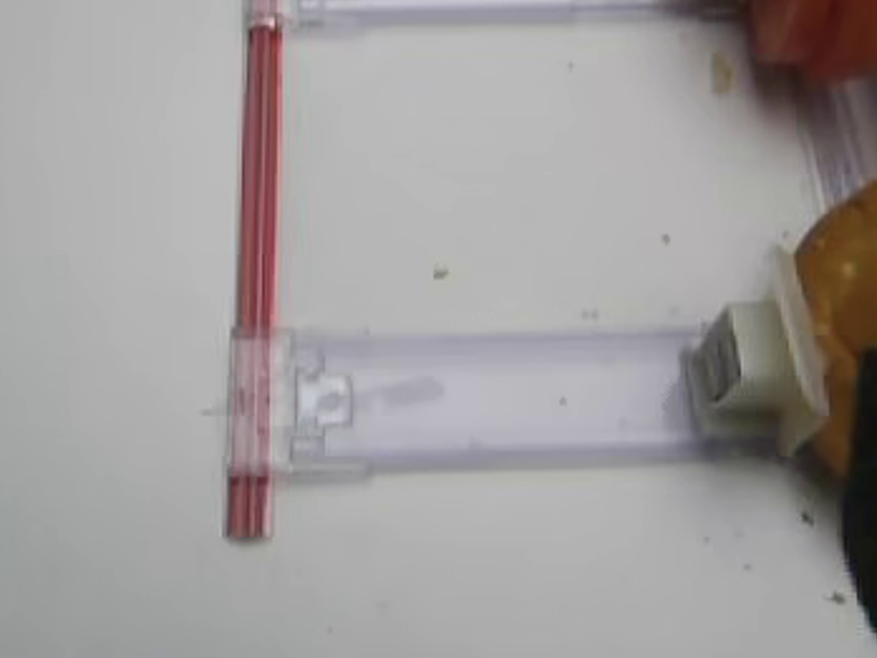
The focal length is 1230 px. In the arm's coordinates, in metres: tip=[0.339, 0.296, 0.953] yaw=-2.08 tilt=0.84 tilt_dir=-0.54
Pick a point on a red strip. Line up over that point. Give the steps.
Red strip: at (260, 119)
Where the gripper would land: (373, 647)
Offset right in the image ≈ -0.033 m
Offset up in the image ≈ 0.147 m
Image right, in the arm's axes = (cos(yaw), sin(yaw)) = (cos(-2.08), sin(-2.08)) = (-0.487, -0.873)
Image up, in the arm's axes = (-sin(yaw), cos(yaw)) = (0.873, -0.487)
Move = offset right × image right + offset up × image up = -0.033 × (-0.487, -0.873) + 0.147 × (0.873, -0.487) = (0.144, -0.043) m
Goal = tip + move = (0.339, 0.296) + (0.144, -0.043) = (0.483, 0.253) m
Length of the move = √(0.144² + (-0.043)²) = 0.150 m
Lined up already (within 0.02 m)? 0.150 ≥ 0.02, so no
